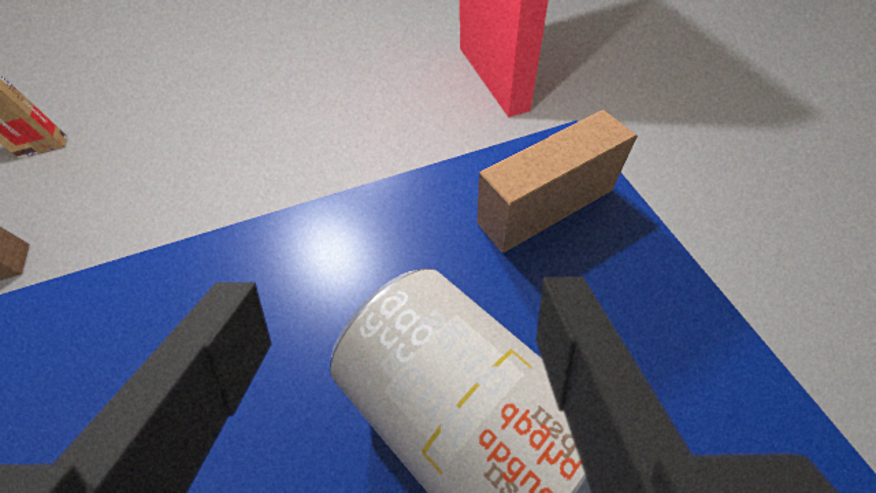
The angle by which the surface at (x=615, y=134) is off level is 0°.
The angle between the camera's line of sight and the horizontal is 57°.
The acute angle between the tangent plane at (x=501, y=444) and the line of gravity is 78°.
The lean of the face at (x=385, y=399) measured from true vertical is 45°.
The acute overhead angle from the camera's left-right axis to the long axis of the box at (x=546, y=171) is 31°.
